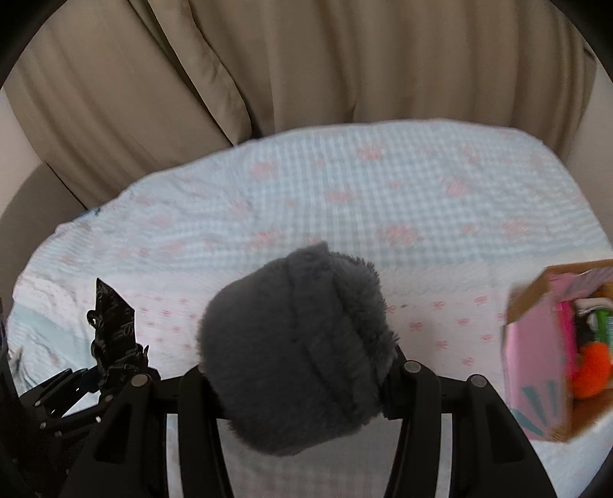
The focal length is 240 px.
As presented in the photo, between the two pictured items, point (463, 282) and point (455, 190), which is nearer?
point (463, 282)

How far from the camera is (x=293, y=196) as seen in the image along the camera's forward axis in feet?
1.242

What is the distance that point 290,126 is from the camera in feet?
1.778

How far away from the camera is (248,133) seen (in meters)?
0.573

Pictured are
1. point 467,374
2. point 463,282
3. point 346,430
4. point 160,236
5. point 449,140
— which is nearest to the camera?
point 346,430

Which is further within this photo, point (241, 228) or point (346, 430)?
point (241, 228)

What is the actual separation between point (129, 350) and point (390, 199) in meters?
0.361

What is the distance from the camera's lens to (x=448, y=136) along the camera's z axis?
0.355 m

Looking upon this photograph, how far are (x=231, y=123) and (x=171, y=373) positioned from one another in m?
0.576

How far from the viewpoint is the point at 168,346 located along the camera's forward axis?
28.7 centimetres

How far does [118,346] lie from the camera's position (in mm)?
115

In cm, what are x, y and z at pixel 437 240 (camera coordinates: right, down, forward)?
(17.5, -2.6, 28.1)

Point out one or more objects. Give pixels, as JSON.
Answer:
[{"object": "pink cardboard box", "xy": [532, 360]}]

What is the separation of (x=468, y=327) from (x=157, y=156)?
0.886 meters

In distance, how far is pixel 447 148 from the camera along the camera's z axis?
0.345 meters

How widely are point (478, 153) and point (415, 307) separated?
1.115ft

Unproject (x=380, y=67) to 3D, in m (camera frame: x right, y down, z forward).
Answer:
(0.177, -0.462, 0.406)

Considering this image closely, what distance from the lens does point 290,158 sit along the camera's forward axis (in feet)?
1.387
